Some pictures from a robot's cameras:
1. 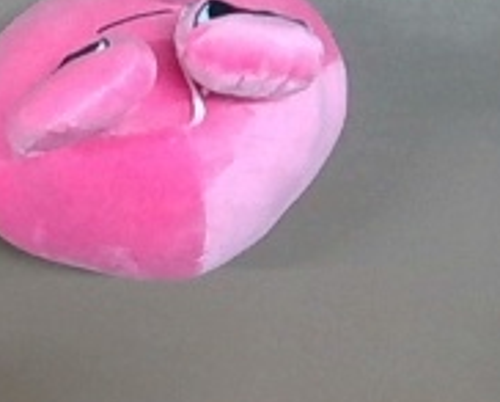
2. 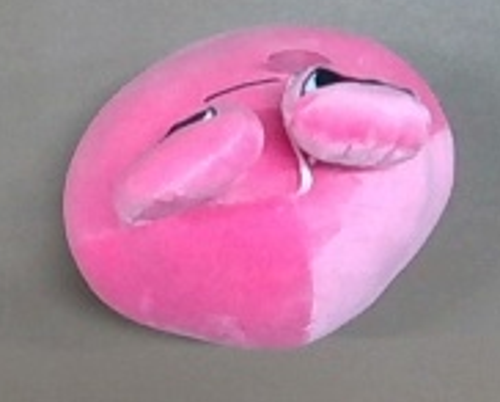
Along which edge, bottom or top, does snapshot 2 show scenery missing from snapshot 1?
top

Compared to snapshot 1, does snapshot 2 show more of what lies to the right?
no

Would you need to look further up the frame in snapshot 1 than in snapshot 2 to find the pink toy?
yes

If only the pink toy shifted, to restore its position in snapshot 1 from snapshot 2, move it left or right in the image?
left

